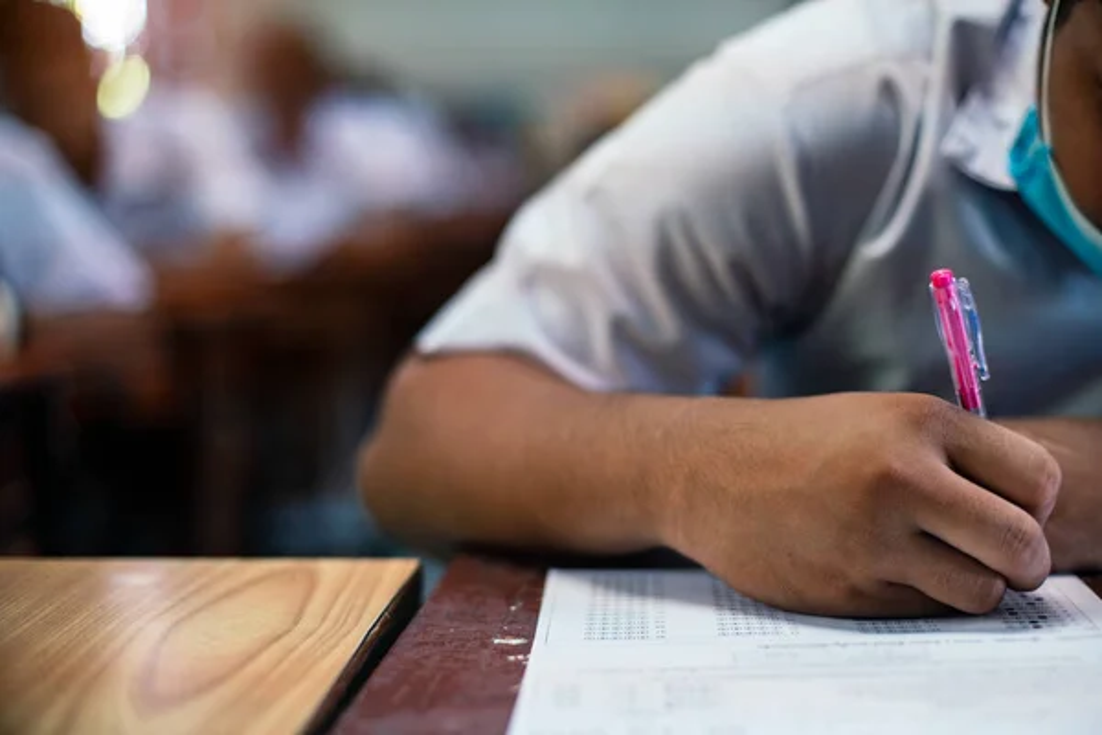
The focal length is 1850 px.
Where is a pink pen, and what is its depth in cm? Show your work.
Pixel: (961, 337)
Endpoints: (944, 271), (979, 416)
Size in pixels = sqrt((979 - 944)**2 + (416 - 271)**2) = 149 px
Real size ~ 5.2 cm
Depth = focal length * real size / size in pixels = 1850 * 5.2 / 149 = 64.6 cm
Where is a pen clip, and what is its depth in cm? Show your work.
Pixel: (974, 329)
Endpoints: (961, 278), (985, 379)
Size in pixels = sqrt((985 - 961)**2 + (379 - 278)**2) = 104 px
Real size ~ 3.6 cm
Depth = focal length * real size / size in pixels = 1850 * 3.6 / 104 = 64.0 cm
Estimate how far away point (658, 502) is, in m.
0.666
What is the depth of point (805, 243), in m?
0.799
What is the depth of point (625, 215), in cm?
79.5
